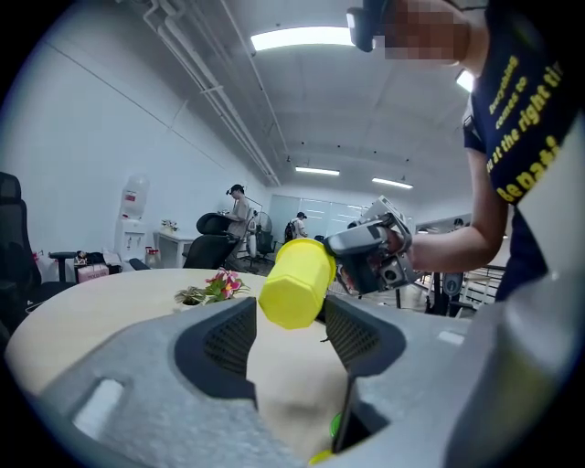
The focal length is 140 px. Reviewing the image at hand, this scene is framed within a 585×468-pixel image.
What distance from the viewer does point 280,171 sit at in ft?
16.71

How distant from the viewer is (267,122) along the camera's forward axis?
291.1cm

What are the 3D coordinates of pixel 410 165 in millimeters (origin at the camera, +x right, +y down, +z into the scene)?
(3752, -2009, 3291)

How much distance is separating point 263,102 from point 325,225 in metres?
3.81

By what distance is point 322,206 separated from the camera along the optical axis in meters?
4.61

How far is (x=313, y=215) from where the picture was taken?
15.161ft

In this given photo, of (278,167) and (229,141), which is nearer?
(229,141)

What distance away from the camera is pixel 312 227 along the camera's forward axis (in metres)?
4.58

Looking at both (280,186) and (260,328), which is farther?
(280,186)

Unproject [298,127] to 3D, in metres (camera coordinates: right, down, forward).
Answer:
(0.184, -2.647, 3.084)

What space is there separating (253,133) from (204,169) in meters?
1.65

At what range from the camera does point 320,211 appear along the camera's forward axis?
15.069ft

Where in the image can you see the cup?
(294, 281)

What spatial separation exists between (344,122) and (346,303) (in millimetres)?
3780

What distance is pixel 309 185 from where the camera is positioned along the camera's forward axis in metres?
4.76

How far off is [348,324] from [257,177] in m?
4.65

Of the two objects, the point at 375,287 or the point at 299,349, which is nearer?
the point at 375,287

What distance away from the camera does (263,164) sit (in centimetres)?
347.4
